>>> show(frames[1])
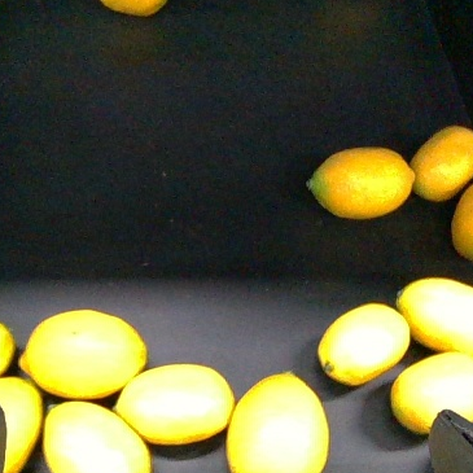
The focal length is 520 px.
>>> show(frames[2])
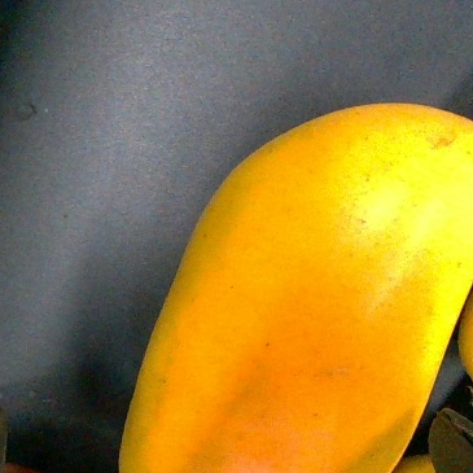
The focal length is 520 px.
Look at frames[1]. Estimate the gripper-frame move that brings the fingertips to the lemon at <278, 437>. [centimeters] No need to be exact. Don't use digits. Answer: Right by six centimetres, then down by seventeen centimetres, then forward by seventeen centimetres.
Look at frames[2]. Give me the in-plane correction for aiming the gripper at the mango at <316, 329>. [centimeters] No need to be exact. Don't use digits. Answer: Right by two centimetres, then up by two centimetres.
